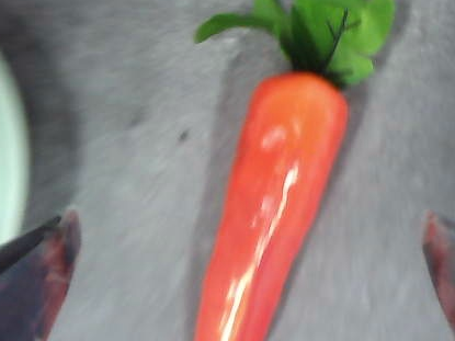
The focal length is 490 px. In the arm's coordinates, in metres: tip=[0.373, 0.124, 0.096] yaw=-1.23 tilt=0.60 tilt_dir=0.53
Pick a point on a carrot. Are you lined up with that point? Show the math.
Carrot: pixel (273, 197)
Where the gripper would land, going straight down: (270, 228)
Gap right in the image ≈ 0.002 m
Gap up in the image ≈ 0.011 m
Image right, in the arm's axes = (cos(yaw), sin(yaw)) = (cos(-1.23), sin(-1.23)) = (0.334, -0.942)
Image up, in the arm's axes = (-sin(yaw), cos(yaw)) = (0.942, 0.334)
Move = gap right × image right + gap up × image up = 0.002 × (0.334, -0.942) + 0.011 × (0.942, 0.334) = (0.011, 0.002) m
Goal = tip + move = (0.373, 0.124) + (0.011, 0.002) = (0.384, 0.126) m
Distance to move = √(0.011² + 0.002²) = 0.011 m
Lined up (within 0.02 m)? 0.011 < 0.02, so yes
